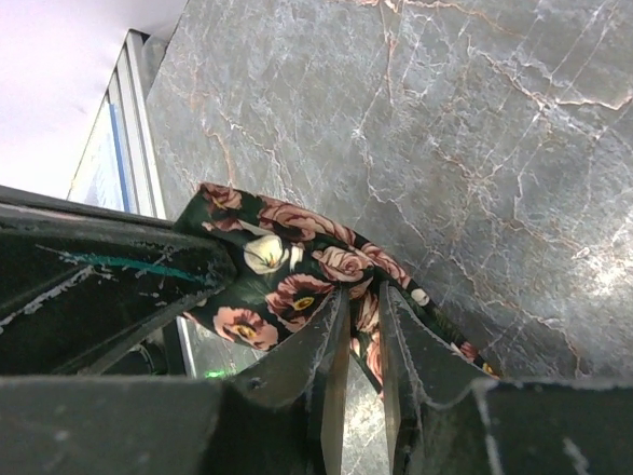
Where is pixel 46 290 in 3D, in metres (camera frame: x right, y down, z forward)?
(-0.065, 0.013, 0.120)

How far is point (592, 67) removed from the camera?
4.44 inches

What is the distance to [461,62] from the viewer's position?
14.6 cm

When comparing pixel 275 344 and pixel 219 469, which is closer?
pixel 219 469

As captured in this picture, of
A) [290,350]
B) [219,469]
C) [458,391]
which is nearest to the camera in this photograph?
[219,469]

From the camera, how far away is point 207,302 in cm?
14.4

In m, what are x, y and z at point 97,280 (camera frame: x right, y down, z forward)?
(-0.055, 0.011, 0.125)

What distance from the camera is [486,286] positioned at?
0.134 m

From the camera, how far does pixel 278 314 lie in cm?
14.2

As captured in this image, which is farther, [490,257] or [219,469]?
[490,257]

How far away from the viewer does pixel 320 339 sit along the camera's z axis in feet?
0.325

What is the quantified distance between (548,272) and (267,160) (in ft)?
0.505

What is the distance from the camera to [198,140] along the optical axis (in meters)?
0.307

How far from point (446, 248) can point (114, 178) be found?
0.377m

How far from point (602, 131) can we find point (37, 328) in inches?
5.84

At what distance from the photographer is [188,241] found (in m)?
0.134

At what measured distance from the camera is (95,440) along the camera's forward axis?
3.3 centimetres

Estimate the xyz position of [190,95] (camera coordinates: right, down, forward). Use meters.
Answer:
(-0.083, -0.094, 0.322)

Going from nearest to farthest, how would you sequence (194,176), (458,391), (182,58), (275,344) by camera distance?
(458,391) < (275,344) < (194,176) < (182,58)

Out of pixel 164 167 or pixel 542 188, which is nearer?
pixel 542 188

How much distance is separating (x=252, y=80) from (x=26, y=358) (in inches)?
7.06

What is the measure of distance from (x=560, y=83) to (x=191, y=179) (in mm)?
242

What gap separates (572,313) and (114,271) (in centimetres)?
11.9
